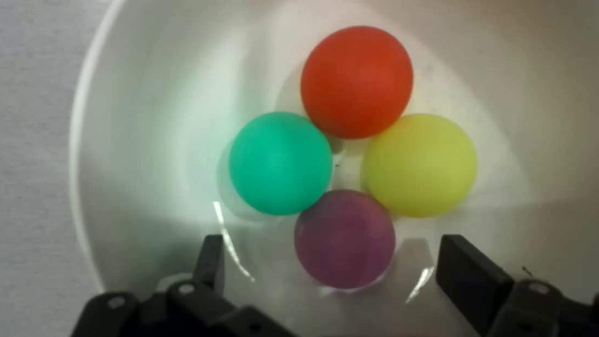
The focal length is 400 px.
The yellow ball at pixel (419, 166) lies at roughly 144 mm from the camera.
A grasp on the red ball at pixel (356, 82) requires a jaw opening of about 39 mm.
